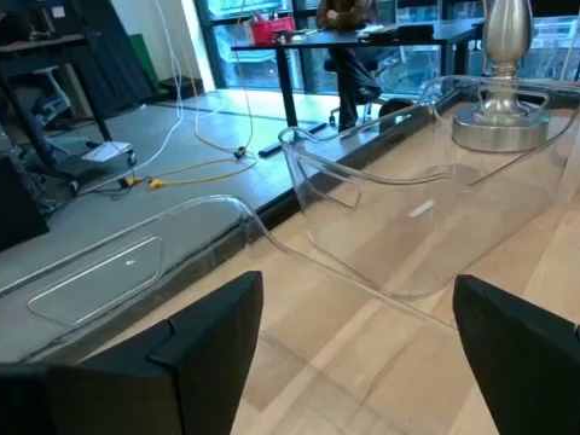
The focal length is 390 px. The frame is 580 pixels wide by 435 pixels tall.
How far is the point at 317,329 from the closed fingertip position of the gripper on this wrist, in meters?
0.190

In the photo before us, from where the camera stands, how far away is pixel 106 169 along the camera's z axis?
323.1 centimetres

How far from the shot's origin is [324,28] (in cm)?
265.9

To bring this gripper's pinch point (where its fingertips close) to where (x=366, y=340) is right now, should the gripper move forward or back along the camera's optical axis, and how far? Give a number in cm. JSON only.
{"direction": "forward", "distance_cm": 16.2}

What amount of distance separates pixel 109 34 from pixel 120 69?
368 mm

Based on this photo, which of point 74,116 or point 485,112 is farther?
point 74,116

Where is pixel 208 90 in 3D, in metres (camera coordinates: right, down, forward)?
(-1.058, -1.674, 5.242)

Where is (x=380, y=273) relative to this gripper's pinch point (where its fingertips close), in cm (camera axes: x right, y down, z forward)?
(5.6, 2.6, 20.9)

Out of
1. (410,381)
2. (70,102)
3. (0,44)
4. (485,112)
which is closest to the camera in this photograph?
(410,381)

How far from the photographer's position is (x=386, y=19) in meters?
2.941

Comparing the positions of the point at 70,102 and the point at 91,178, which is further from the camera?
the point at 70,102

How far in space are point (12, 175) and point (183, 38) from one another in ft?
10.984

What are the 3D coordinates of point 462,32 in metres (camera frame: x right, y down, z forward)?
(0.879, -0.946, 1.927)

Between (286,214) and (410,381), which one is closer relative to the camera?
(410,381)

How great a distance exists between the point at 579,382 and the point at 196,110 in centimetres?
482.1

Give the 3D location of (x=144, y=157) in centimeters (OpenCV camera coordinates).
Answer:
(-121.1, -50.1, 337.9)

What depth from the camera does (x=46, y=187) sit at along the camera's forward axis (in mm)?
3044

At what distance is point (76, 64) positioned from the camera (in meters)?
3.014

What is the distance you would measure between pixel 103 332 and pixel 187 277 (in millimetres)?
78

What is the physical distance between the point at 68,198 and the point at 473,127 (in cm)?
296.5

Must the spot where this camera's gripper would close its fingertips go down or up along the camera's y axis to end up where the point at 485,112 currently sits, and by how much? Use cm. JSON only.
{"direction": "up", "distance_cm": 16.2}

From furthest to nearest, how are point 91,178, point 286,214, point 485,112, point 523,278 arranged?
point 91,178, point 485,112, point 286,214, point 523,278

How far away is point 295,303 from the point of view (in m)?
0.315

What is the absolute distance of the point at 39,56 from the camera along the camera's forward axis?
2739mm

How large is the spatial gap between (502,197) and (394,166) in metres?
0.213

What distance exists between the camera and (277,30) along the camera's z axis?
263.5 centimetres

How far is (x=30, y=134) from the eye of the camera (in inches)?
114.63
